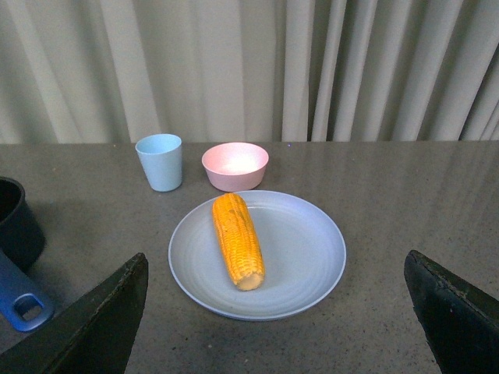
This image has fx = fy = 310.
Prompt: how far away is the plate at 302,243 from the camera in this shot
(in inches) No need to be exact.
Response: 17 in

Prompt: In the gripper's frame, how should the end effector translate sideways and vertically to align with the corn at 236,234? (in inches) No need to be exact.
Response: 1 in left, then 6 in down

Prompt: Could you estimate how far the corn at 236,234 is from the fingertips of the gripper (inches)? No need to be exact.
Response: 11 in

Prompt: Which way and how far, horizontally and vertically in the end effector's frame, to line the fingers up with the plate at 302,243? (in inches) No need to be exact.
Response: 2 in right, then 8 in down

